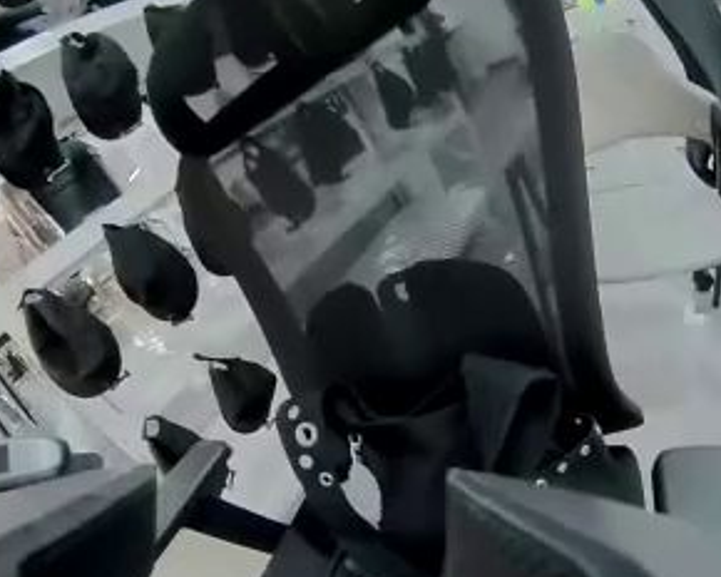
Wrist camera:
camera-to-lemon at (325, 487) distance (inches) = Not found
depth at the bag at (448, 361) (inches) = 17.2
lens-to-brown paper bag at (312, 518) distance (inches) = Not found
